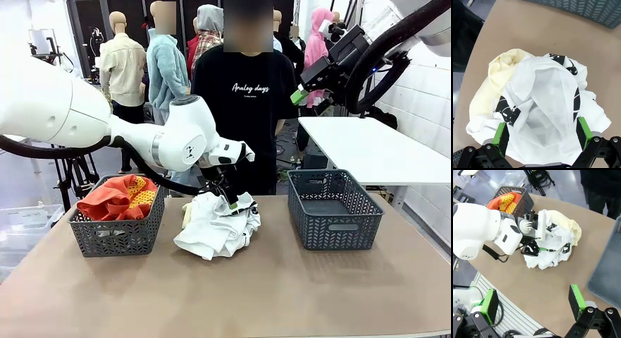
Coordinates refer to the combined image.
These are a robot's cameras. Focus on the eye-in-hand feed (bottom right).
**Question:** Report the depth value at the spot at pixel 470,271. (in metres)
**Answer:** 2.038 metres

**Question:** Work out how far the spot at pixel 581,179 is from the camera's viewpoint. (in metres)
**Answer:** 0.661 metres

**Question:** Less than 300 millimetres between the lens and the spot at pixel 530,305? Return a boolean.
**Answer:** false

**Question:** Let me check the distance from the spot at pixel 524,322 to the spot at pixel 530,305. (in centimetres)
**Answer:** 22.9 centimetres

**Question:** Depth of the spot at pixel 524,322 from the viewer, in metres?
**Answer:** 0.715 metres

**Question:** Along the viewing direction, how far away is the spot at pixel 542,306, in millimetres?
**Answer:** 556 millimetres

